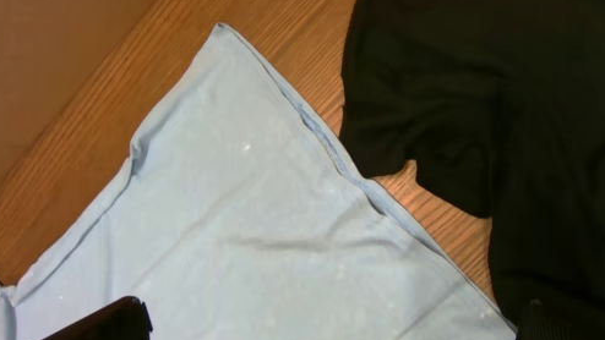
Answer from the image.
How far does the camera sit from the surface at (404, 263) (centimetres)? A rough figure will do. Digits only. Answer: 37
